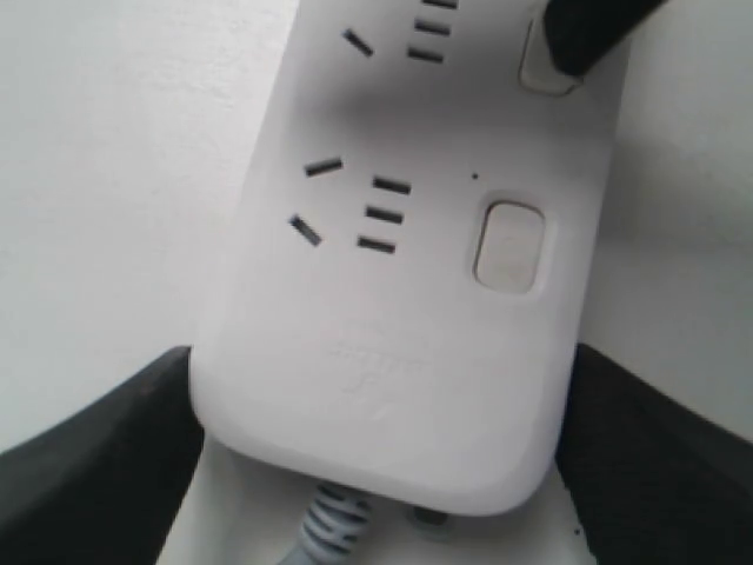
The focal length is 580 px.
Question: Move the jaws to point at the power strip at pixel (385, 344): how far each way? Answer in a sentence.
Answer: Shift it 0.000 meters to the right and 0.019 meters up.

Question: Camera-to-power strip range? Answer in a sentence.
Answer: Its depth is about 0.108 meters.

